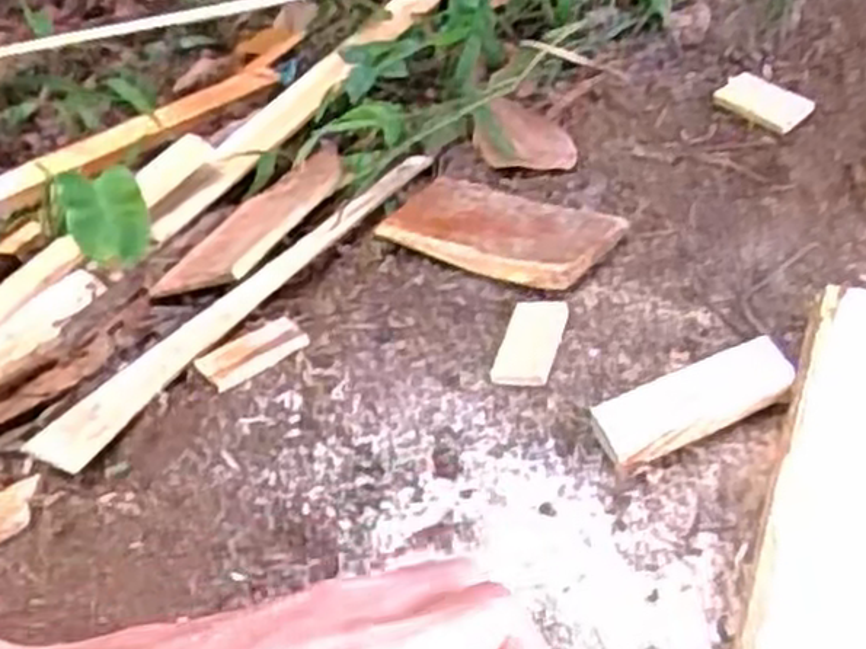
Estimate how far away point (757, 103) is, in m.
0.870
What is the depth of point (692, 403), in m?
0.638
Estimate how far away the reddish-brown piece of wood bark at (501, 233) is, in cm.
81.5
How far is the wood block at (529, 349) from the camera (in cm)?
71.6
